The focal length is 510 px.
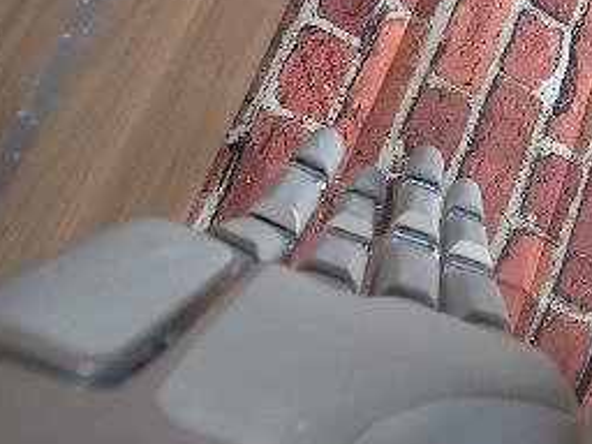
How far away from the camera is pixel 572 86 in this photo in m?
0.519

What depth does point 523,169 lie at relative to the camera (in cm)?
51.3

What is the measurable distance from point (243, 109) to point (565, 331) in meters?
0.389

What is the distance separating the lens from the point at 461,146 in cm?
52.4

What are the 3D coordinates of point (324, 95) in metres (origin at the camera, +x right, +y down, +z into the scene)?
(0.031, -0.119, 0.540)

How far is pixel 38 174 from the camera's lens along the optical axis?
293 millimetres

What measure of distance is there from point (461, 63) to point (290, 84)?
18.1 centimetres

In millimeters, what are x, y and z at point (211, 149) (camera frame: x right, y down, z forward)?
(-67, -61, 505)

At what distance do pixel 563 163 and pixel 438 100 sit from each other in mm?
154

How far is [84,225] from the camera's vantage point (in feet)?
1.170

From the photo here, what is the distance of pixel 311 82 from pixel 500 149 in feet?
0.684

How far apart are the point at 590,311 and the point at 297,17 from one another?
41.9 cm

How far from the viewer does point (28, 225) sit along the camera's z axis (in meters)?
0.307

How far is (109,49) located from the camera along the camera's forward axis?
0.298 meters

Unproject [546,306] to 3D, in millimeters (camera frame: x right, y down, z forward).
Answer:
(259, 86, 499)

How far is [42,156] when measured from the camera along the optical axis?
29.0 cm

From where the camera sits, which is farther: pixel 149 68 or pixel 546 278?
pixel 546 278

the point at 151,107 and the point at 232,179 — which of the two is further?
the point at 232,179

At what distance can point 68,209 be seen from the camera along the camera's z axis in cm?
33.3

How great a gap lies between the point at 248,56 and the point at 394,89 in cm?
14.9
